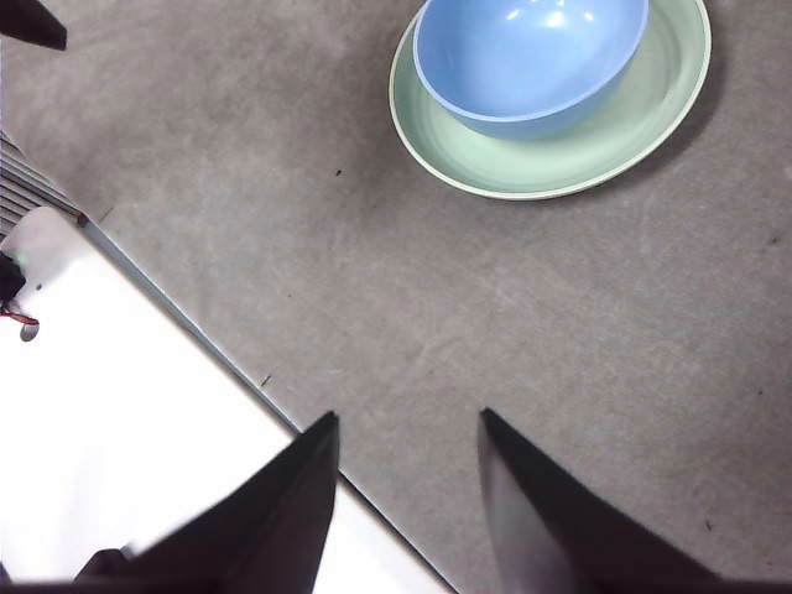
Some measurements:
* **TCP centering move for the blue bowl near column 521, row 68:** Right: 7.9 cm, up: 7.8 cm.
* **TCP centering move for the green plate near column 656, row 95:** Right: 15.3 cm, up: 6.2 cm.
* **fingers to the green plate near column 656, row 95 forward along the gripper's pointing direction:** 25.9 cm.
* **the blue bowl near column 521, row 68 forward separation from the fingertips along the gripper's pointing direction:** 30.8 cm.
